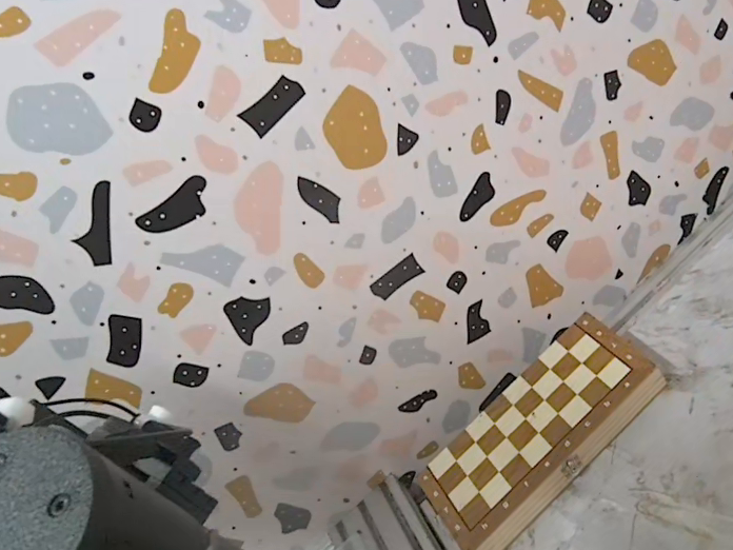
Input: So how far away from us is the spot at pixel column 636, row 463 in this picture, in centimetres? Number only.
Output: 59.0
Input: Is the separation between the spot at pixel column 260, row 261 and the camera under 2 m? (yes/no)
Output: Yes.
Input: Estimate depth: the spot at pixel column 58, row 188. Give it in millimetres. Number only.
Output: 609
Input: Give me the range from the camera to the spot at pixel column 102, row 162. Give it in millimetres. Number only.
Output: 612
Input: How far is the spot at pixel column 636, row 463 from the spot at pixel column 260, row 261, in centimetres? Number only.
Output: 37.3
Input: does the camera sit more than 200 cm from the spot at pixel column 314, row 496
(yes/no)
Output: No.
